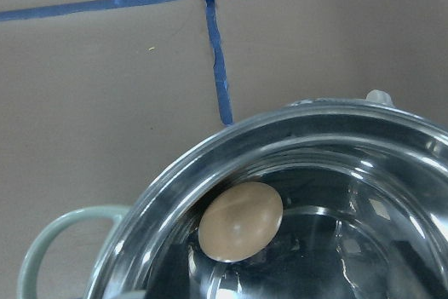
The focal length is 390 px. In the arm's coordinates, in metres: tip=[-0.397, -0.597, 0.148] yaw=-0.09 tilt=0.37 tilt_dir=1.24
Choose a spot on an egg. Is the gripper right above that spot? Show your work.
Egg: pixel (239, 224)
Going straight down, the gripper lands at: (265, 245)
Offset right in the picture ≈ -0.015 m
Offset up in the picture ≈ 0.013 m
Picture right, in the arm's axes = (cos(yaw), sin(yaw)) = (cos(-0.09), sin(-0.09)) = (0.996, -0.090)
Picture up, in the arm's axes = (-sin(yaw), cos(yaw)) = (0.090, 0.996)
Move = offset right * picture right + offset up * picture up = -0.015 * (0.996, -0.090) + 0.013 * (0.090, 0.996) = (-0.014, 0.014) m
New position = tip + move = (-0.397, -0.597) + (-0.014, 0.014) = (-0.411, -0.583) m
Distance to move = sqrt((-0.014)^2 + 0.014^2) = 0.01980 m
Lined up (within 0.02 m)? 0.01980 < 0.02, so yes
